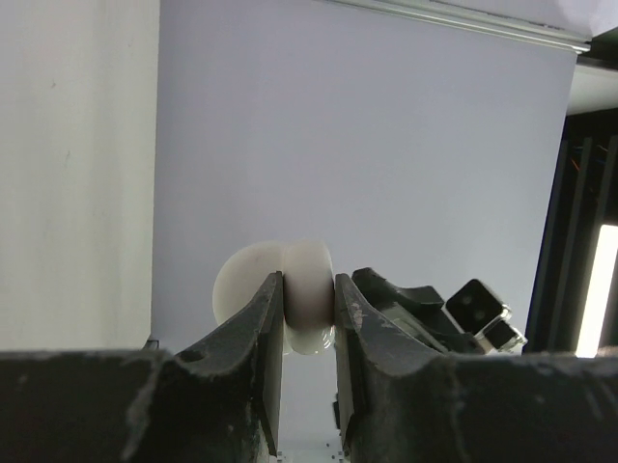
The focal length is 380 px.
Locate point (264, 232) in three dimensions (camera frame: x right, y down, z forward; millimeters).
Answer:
(-105, 4, 780)

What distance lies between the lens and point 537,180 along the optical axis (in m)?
0.91

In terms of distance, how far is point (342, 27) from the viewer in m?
0.75

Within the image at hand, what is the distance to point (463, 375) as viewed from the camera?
0.04 meters

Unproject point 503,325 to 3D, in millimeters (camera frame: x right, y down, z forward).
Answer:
(158, 80, 314)

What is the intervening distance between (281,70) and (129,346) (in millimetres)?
560

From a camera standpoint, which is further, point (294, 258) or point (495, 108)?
point (495, 108)

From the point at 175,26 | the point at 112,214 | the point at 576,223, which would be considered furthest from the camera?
the point at 576,223

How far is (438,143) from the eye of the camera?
83.5 cm

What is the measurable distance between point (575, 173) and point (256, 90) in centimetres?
213.1

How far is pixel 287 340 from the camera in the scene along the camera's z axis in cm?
14.6

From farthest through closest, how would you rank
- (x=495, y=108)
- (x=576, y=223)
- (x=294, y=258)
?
1. (x=576, y=223)
2. (x=495, y=108)
3. (x=294, y=258)

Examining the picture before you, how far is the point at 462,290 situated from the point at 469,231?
1.935ft

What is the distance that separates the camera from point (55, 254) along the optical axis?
0.30 metres

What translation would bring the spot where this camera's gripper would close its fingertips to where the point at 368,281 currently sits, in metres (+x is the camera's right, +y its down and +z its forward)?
(0.043, 0.019, 0.137)

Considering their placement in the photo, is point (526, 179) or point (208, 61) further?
point (526, 179)

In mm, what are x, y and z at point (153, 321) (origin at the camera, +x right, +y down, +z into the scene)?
(-328, 185, 760)

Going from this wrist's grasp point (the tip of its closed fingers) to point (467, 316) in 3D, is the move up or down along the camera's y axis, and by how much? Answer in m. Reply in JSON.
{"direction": "down", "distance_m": 0.057}

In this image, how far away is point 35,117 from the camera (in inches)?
9.98

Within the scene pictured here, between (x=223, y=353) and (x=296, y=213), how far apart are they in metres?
0.72

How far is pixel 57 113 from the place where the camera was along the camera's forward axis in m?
0.28

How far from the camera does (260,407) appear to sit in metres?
0.08

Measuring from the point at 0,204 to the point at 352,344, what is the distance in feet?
0.78

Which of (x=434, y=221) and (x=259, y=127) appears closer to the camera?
(x=259, y=127)

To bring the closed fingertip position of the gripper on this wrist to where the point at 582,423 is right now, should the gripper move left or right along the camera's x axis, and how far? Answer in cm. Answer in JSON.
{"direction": "right", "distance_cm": 2.5}

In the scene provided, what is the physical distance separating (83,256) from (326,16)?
0.64 m

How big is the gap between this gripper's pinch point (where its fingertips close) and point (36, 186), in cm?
22.7
